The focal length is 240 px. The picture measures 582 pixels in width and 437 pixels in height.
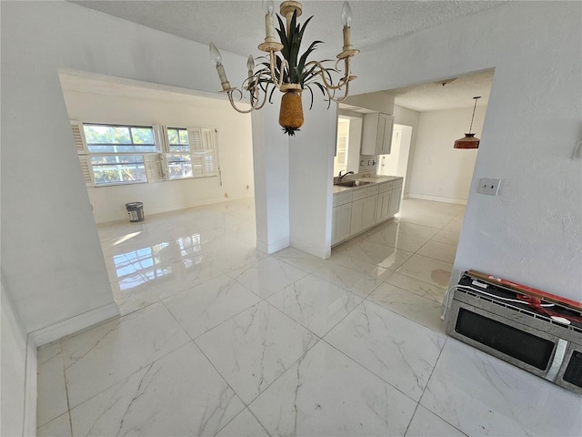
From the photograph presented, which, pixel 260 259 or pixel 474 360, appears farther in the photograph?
pixel 260 259

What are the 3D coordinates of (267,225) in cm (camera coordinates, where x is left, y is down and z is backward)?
(32, 9, -330)

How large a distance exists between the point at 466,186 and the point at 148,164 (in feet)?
25.3

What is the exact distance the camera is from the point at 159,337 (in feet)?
6.31

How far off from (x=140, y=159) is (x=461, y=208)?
301 inches

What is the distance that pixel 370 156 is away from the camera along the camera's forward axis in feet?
16.3

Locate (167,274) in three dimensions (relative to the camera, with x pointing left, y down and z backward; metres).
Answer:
(1.48, 0.67, -2.88)

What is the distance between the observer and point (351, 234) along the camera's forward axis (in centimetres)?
379

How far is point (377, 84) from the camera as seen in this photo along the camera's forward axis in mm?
2285

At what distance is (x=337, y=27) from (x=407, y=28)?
570mm

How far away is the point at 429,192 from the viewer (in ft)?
22.3

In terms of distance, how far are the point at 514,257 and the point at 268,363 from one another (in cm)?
203

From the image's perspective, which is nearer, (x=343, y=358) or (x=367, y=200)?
(x=343, y=358)

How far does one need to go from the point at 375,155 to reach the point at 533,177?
3.27m

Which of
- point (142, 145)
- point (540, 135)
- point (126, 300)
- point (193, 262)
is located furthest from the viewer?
point (142, 145)

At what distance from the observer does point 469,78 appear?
337 cm

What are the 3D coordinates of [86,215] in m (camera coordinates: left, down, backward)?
(1.61, -0.03, -1.89)

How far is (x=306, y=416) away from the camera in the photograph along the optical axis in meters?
1.36

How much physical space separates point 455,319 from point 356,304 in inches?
31.0

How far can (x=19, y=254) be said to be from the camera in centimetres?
167

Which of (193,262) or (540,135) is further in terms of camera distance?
(193,262)

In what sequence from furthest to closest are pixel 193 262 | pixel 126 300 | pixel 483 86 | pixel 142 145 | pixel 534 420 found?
pixel 142 145, pixel 483 86, pixel 193 262, pixel 126 300, pixel 534 420

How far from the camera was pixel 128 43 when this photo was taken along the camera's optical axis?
6.27 ft
